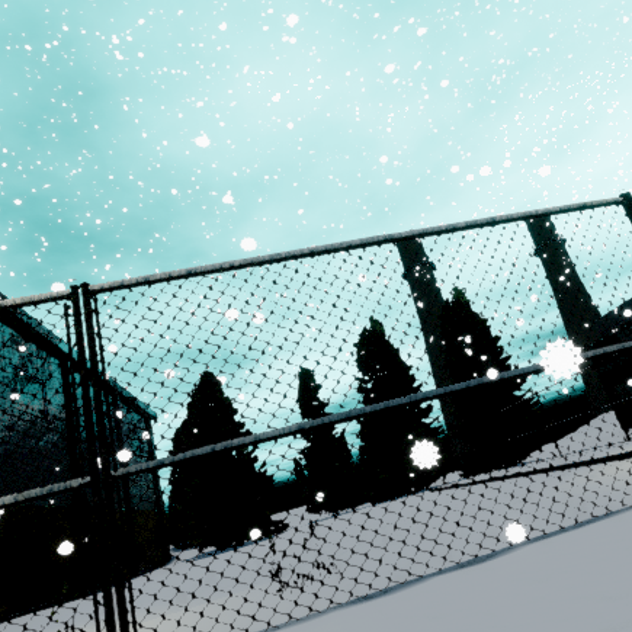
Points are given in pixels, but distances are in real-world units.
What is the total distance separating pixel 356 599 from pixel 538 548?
4.61 feet

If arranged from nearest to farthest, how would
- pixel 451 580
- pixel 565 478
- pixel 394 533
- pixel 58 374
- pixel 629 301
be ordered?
pixel 451 580 < pixel 394 533 < pixel 565 478 < pixel 58 374 < pixel 629 301

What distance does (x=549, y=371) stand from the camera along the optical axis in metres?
2.03

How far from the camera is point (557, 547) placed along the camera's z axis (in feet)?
9.97

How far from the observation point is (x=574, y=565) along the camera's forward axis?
2.50 metres

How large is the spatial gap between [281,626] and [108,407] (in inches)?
83.4

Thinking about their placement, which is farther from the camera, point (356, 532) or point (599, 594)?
point (356, 532)

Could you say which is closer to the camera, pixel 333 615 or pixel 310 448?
pixel 333 615

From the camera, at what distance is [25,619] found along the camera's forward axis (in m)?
17.1

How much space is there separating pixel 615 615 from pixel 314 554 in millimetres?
8875

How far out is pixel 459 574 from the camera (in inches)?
123

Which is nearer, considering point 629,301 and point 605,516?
point 605,516

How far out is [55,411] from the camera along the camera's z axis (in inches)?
1248

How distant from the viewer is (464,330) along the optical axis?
103 feet

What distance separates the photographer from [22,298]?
13.5 feet

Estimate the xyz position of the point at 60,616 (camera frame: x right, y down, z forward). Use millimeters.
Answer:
(-7180, 8613, 13371)

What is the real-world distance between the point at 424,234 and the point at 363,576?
3353mm

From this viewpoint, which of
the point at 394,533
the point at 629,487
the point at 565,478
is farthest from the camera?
the point at 565,478

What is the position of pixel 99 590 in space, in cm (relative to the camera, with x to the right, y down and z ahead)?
(-1359, 1763, 2984)

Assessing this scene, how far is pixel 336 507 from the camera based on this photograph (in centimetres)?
3192

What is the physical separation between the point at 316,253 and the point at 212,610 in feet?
12.9

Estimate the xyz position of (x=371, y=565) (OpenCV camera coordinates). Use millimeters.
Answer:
(606, 2654, 4677)

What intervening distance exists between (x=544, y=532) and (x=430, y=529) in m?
4.70
